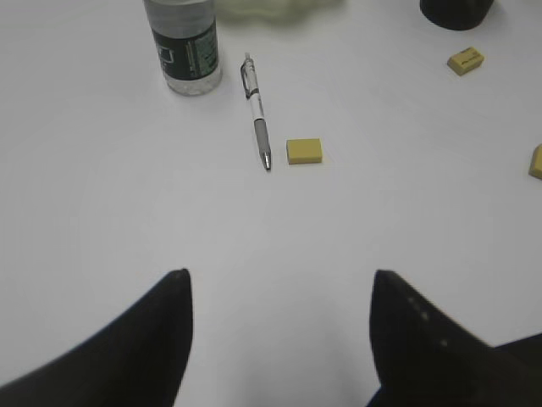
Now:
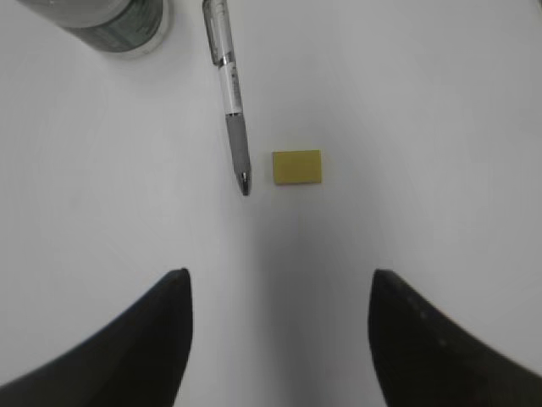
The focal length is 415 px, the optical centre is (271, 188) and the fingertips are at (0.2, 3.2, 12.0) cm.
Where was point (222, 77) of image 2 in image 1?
[251, 101]
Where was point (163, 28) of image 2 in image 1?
[215, 80]
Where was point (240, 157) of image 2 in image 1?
[264, 143]
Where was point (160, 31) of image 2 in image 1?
[213, 81]
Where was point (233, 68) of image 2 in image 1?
[259, 96]
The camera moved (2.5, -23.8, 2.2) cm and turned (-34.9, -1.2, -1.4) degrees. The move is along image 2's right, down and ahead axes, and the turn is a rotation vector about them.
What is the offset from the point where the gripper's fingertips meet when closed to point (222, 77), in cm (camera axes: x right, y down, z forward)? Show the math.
In image 1: (251, 101)
Lens distortion: small
Corrected for the turn = (251, 101) rotated by (34.9, 1.2, 1.4) degrees = (260, -253)
Disparity in y = -253 - 77 = -330 px
Pixels from centre = -253 - 188 = -441 px
Depth = (focal length * move down - pixels from centre * move ahead) / disparity = (415 * (-23.8) - (-441) * 2.2) / (-330) = (-9877 - (-970.2)) / (-330) = -8906.8 / (-330) = 27.0 cm
Right of the camera = (x - centre x) * depth / focal length = (222 - 271) * 27.0 / 415 = -3.2 cm
Down from the camera = (y - centre y) * depth / focal length = (77 - 188) * 27.0 / 415 = -7.2 cm
From the fingertips = (right, down, depth) - fingertips = (-3.2, -7.2, 27.0) - (0.2, 3.2, 12.0) = (-3.4, -10.4, 15.0) cm
Would the fingertips close on that exact spot? no
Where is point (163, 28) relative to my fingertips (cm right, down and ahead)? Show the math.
In image 1: (215, 80)
Lens distortion: small
Corrected for the turn = (215, 80) rotated by (34.9, 1.2, 1.4) degrees = (207, -299)
Disparity in y = -299 - 28 = -327 px
Pixels from centre = -299 - 188 = -487 px
Depth = (focal length * move down - pixels from centre * move ahead) / disparity = (415 * (-23.8) - (-487) * 2.2) / (-327) = (-9877 - (-1071.4)) / (-327) = -8805.6 / (-327) = 26.9 cm
Right of the camera = (x - centre x) * depth / focal length = (163 - 271) * 26.9 / 415 = -7.0 cm
Down from the camera = (y - centre y) * depth / focal length = (28 - 188) * 26.9 / 415 = -10.4 cm
From the fingertips = (right, down, depth) - fingertips = (-7.0, -10.4, 26.9) - (0.2, 3.2, 12.0) = (-7.2, -13.6, 14.9) cm
Would the fingertips close on that exact spot? no
